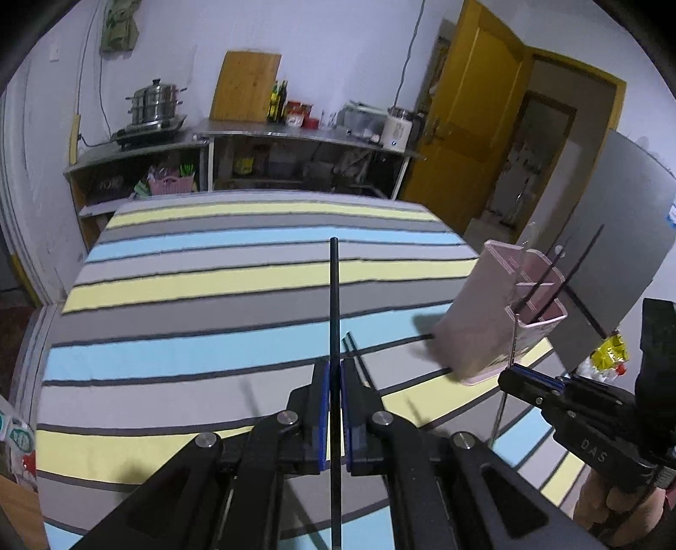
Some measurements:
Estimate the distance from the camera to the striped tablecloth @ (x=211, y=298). 288 millimetres
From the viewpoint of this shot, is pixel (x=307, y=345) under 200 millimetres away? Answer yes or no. no
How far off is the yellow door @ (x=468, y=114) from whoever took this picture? 1320 millimetres
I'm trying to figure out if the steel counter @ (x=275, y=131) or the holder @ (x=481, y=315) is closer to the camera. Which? the holder
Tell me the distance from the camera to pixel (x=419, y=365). 282 millimetres
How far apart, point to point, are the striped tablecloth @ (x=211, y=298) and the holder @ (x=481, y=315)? 308 millimetres
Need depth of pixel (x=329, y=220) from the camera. 495 millimetres
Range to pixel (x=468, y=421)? 232 millimetres
